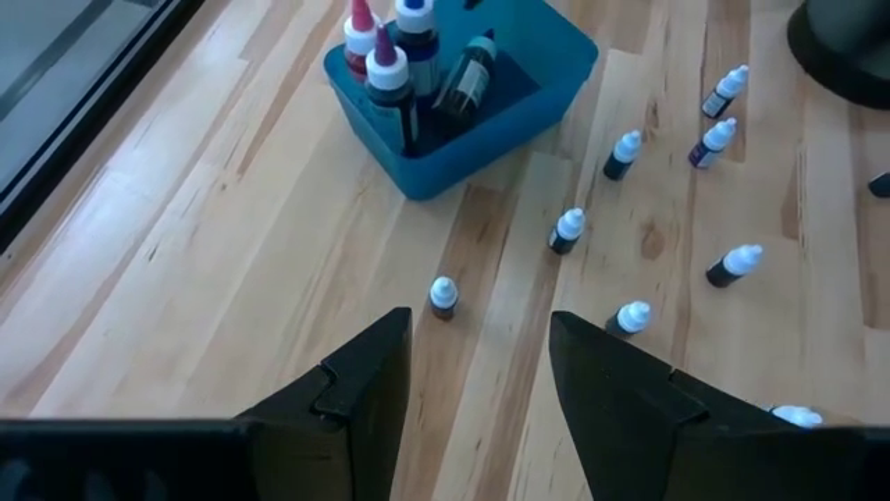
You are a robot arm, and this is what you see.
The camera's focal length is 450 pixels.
Is the dark food coloring bottle at (740, 262) further left than the gripper is? Answer yes or no. No
Estimate the sideways and vertical offset of the blue-topped bottle at (412, 41) from the gripper's line of sight. A rough figure will do. Left 1 inch / up 4 inches
Relative to my fingertips, how far to the side is the teal box at (548, 53)? A rough figure will do. Right 3 inches
How big a vertical shift, in the gripper's frame, aims the gripper at the teal box at (548, 53)? A rough figure will do. Up 3 inches
What forward distance along the approach axis separates the fingertips from the teal box at (548, 53)? A rough figure will do. Around 13 inches
If the end effector travels 5 inches straight along where it's pointed, does it stop short of the blue-topped bottle at (412, 41)? Answer yes or no. Yes
